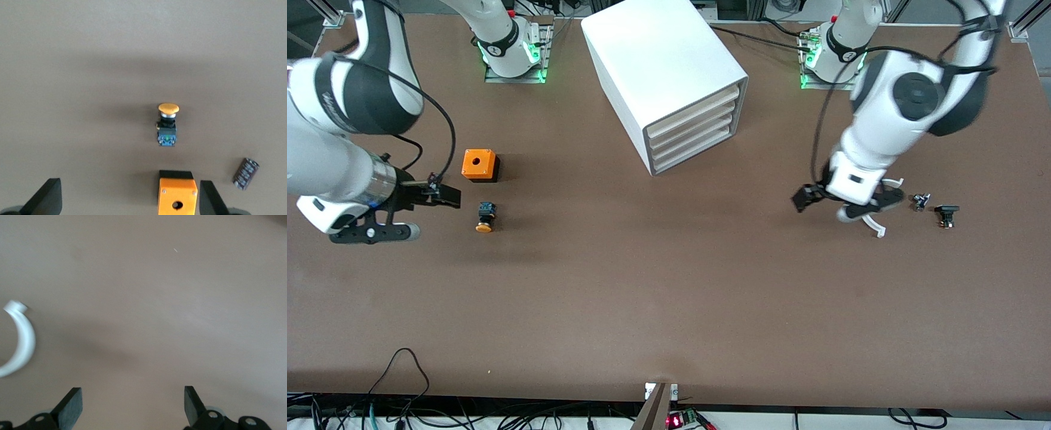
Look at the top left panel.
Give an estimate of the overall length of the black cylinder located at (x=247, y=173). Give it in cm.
6.4 centimetres
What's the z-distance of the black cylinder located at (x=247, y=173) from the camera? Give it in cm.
48.4 centimetres
